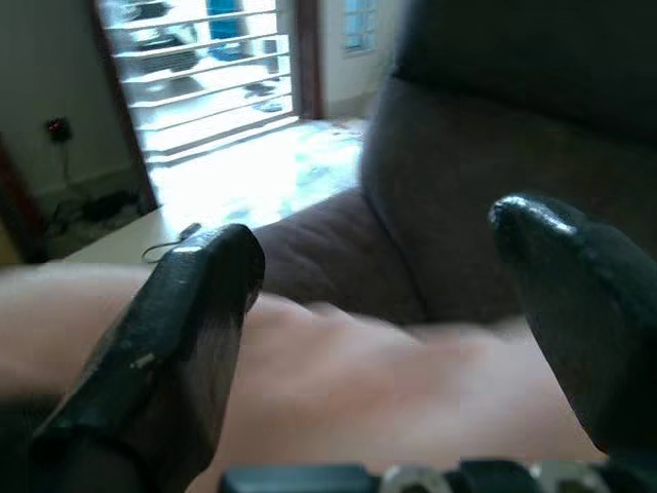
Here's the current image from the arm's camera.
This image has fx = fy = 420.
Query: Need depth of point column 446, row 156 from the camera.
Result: 50.9 cm
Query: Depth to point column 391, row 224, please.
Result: 57.6 cm
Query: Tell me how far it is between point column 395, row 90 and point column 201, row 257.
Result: 55.7 cm
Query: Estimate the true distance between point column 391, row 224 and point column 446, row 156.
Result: 12.0 cm
